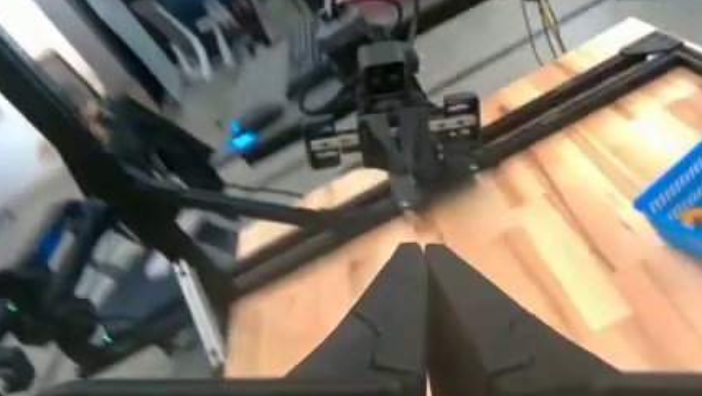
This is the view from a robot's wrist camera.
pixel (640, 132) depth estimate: 646 millimeters.
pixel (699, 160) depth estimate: 512 millimeters.
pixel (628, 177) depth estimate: 605 millimeters.
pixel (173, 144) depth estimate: 1777 millimeters.
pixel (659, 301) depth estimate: 478 millimeters.
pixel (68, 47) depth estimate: 4993 millimeters.
